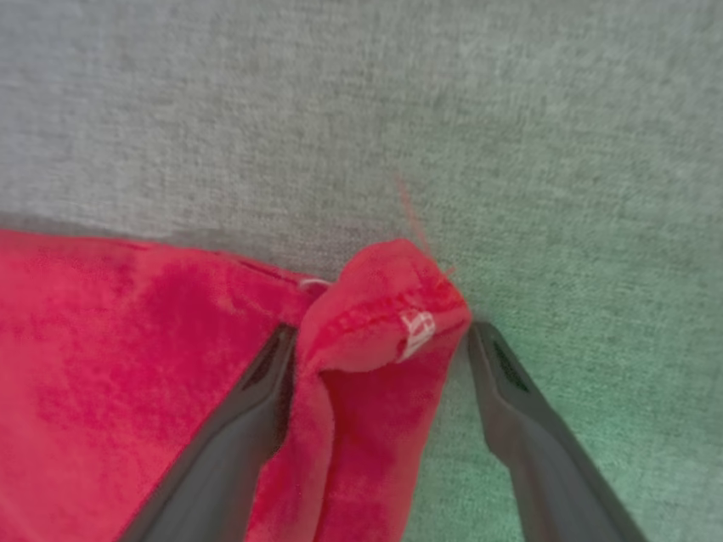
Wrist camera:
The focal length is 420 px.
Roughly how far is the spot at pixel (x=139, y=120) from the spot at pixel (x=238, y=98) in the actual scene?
2.8 centimeters

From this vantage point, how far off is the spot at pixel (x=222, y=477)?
6.6 centimeters

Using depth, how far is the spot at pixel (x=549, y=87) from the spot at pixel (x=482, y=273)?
4.6 centimeters

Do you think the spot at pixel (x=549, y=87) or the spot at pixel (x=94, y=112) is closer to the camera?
the spot at pixel (x=549, y=87)

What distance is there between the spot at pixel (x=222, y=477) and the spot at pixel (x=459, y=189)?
8.0 centimeters

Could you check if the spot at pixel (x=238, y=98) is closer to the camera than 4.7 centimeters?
no

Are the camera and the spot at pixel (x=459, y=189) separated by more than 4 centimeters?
yes

